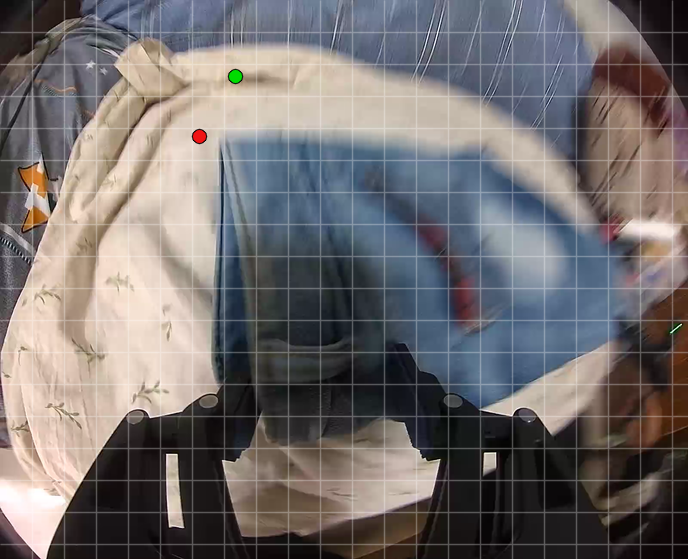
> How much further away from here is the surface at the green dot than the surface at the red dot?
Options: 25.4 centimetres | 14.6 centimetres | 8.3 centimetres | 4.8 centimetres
4.8 centimetres
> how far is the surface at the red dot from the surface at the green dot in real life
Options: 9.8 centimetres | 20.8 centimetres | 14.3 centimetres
14.3 centimetres
